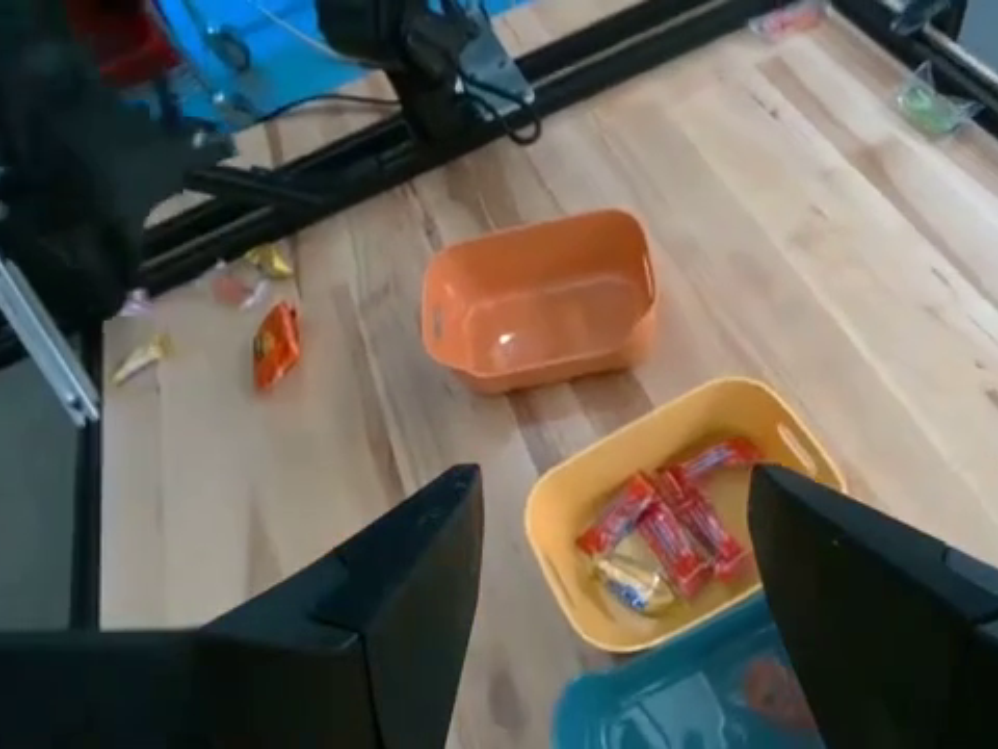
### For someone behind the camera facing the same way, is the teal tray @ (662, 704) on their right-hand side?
yes

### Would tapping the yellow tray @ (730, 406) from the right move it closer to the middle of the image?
yes

